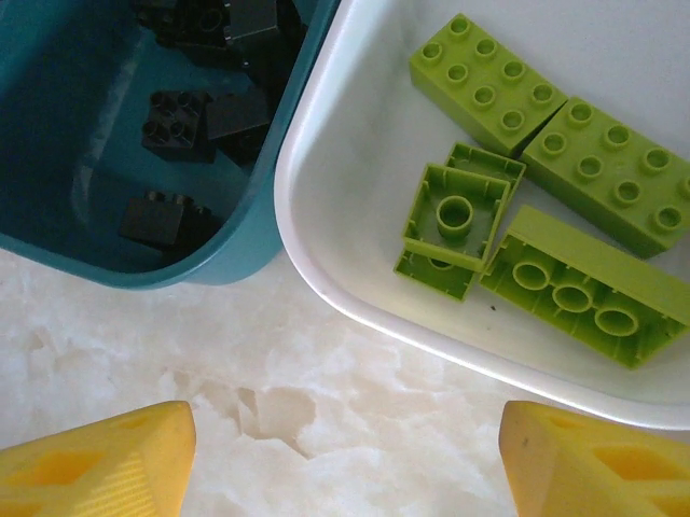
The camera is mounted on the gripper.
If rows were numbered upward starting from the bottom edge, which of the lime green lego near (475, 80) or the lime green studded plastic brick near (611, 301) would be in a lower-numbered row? the lime green studded plastic brick
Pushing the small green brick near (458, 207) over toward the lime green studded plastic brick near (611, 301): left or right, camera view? right
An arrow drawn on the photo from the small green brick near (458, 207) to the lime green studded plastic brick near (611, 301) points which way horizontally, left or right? right
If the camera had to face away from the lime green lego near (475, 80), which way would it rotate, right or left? left
